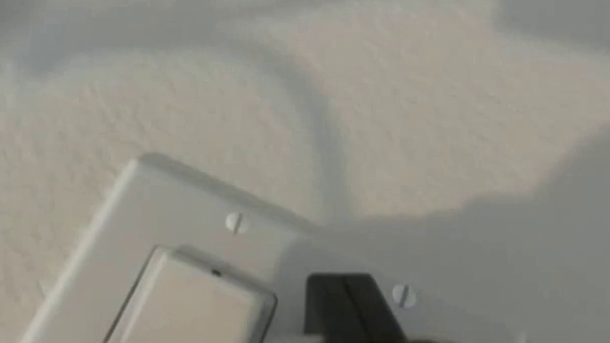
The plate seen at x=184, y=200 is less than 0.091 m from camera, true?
no
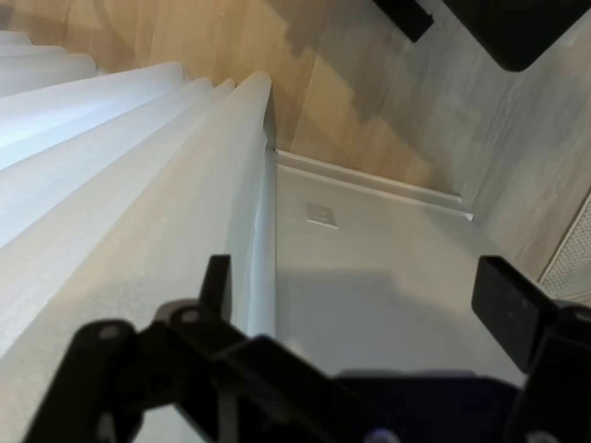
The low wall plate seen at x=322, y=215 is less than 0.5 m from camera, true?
no
